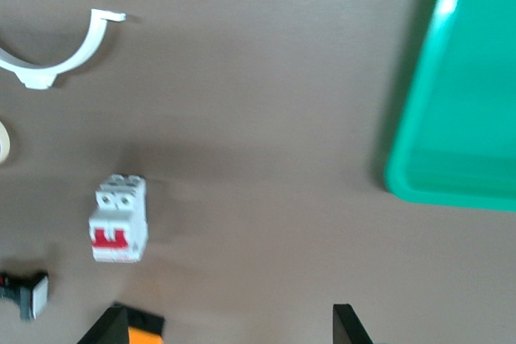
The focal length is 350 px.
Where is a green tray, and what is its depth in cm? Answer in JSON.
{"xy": [466, 149], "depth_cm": 37.0}
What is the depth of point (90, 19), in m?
0.299
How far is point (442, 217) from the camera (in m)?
0.405
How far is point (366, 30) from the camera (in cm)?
31.4
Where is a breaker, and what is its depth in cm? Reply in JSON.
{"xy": [118, 223], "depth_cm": 31.6}
